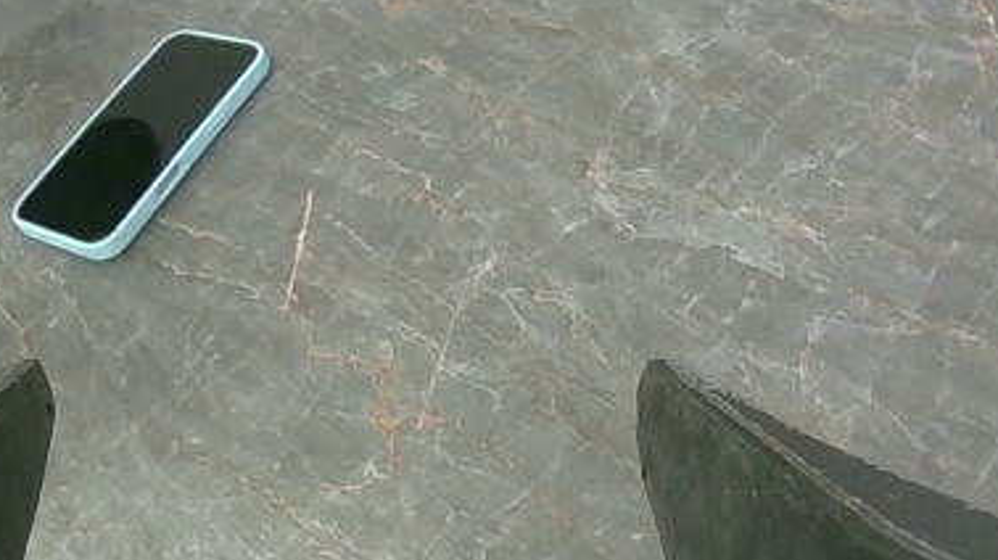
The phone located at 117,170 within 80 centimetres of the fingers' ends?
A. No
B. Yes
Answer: B.
